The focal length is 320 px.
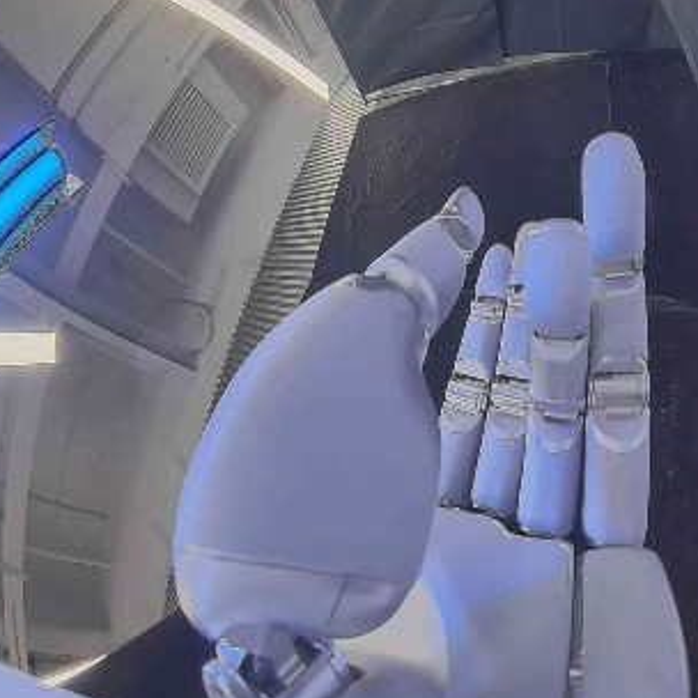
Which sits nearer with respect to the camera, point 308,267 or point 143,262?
point 308,267

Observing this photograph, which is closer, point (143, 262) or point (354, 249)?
point (354, 249)

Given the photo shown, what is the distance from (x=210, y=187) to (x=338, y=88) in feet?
2.635

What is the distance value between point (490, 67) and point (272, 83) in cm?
137.4

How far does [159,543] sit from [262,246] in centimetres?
121.2

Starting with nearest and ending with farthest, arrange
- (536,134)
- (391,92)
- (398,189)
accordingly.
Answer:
1. (536,134)
2. (398,189)
3. (391,92)

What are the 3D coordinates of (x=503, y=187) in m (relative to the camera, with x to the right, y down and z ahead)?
(0.405, -0.349, 0.714)

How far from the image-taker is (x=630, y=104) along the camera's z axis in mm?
523

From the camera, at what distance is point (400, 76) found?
1086 millimetres

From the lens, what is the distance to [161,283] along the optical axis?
145.3cm

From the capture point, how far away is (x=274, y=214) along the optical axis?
1.378m

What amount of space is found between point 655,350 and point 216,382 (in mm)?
1445

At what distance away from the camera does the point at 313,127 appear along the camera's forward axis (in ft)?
4.739

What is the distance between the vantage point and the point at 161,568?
4.059 feet

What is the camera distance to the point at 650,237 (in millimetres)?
463

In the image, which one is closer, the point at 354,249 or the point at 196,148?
the point at 354,249

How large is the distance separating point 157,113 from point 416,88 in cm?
110.8

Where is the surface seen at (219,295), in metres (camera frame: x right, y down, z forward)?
(-0.617, -0.195, 1.418)

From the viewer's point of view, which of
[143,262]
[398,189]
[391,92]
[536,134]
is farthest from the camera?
[143,262]

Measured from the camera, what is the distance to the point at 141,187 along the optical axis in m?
1.318

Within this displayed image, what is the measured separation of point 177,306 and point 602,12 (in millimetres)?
2013

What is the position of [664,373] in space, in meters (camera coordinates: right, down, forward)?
(0.641, 0.053, 0.423)

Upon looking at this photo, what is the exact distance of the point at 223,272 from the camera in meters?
1.447
